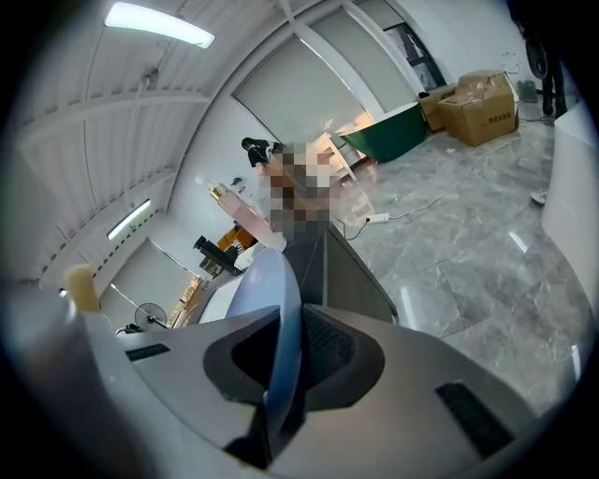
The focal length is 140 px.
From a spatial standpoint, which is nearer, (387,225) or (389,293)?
(389,293)

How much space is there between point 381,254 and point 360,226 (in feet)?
1.373

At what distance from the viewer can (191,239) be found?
13.010 feet

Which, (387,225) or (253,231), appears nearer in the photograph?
(253,231)

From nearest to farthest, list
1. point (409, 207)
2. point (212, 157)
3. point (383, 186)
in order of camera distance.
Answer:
point (409, 207) < point (383, 186) < point (212, 157)

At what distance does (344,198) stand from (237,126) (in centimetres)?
240.0

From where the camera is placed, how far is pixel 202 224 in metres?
3.717

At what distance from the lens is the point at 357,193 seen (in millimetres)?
1786

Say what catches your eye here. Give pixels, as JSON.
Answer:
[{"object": "plate", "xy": [264, 283]}]

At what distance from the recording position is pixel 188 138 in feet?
6.946

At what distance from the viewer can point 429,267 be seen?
2.180ft

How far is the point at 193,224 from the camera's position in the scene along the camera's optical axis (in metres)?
3.781

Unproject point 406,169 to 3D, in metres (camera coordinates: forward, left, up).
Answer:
(1.360, -1.283, 0.805)

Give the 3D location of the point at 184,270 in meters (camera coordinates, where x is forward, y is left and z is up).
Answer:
(3.746, 3.638, -1.075)

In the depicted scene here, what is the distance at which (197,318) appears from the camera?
515 millimetres

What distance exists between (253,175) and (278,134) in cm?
95.6

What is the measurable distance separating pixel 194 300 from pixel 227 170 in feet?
11.025

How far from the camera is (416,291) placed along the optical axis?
25.41 inches
